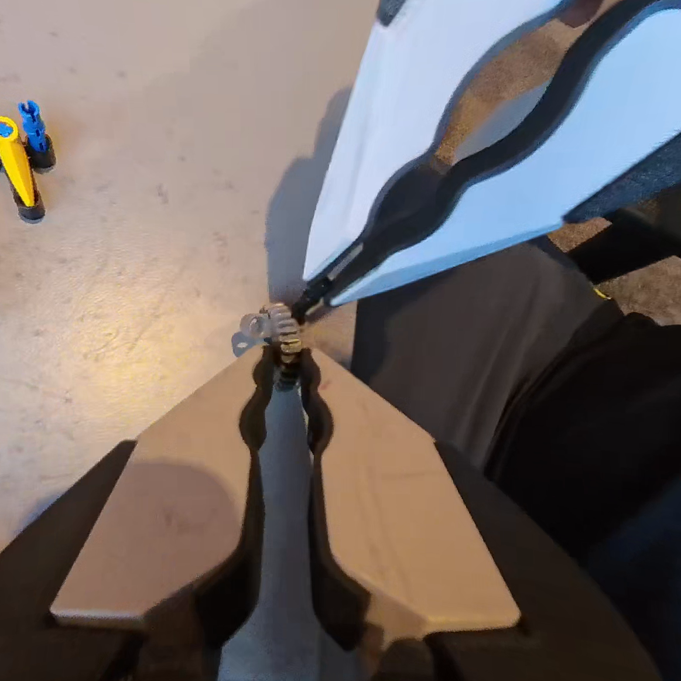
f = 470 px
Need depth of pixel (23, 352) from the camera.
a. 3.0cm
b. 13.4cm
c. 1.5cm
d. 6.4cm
b. 13.4cm
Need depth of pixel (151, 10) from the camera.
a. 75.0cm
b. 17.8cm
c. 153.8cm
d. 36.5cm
b. 17.8cm
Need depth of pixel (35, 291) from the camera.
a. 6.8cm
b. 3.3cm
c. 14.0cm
c. 14.0cm
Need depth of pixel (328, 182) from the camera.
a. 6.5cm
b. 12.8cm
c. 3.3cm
b. 12.8cm
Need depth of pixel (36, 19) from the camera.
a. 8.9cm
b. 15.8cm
b. 15.8cm
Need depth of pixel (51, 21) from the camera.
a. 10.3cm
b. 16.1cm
b. 16.1cm
